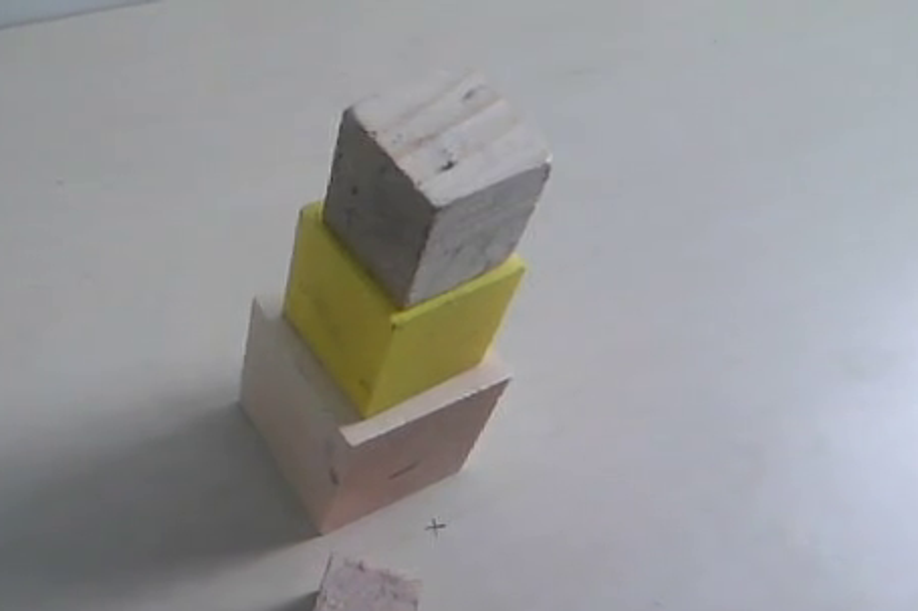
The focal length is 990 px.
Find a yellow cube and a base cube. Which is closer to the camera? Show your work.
Yellow cube: at (382, 351), depth ≈ 34.9 cm
Base cube: at (352, 464), depth ≈ 39.1 cm
Depths: 34.9 < 39.1
Answer: yellow cube
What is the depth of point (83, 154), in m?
0.542
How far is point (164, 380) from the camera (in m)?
0.474
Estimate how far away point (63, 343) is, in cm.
47.7
